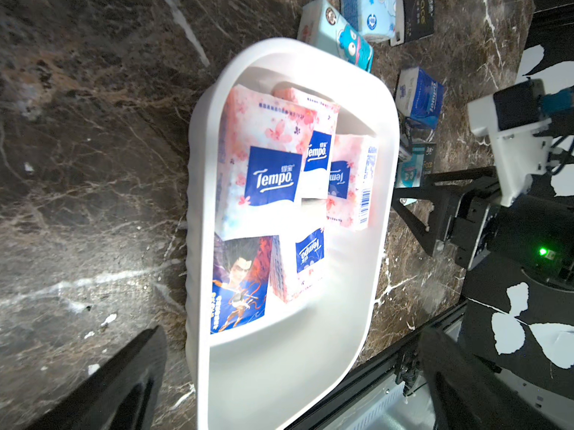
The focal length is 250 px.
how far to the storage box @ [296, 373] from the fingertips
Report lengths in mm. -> Approximately 152 millimetres
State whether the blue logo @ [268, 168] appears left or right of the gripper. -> Left
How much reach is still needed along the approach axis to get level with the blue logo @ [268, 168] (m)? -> Approximately 0.065 metres
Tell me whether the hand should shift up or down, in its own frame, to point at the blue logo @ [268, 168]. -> Up
